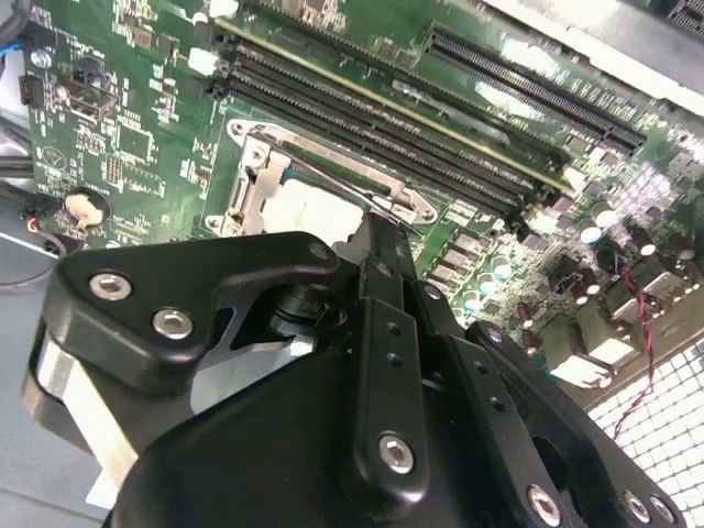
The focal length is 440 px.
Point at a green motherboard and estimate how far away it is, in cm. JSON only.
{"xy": [534, 158], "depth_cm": 16.1}
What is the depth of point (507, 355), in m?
0.110
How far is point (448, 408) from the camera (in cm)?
8.8
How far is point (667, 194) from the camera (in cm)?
18.3
